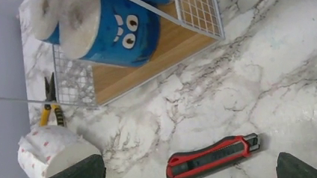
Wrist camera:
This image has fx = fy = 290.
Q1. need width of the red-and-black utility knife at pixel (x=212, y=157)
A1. roughly 32 mm

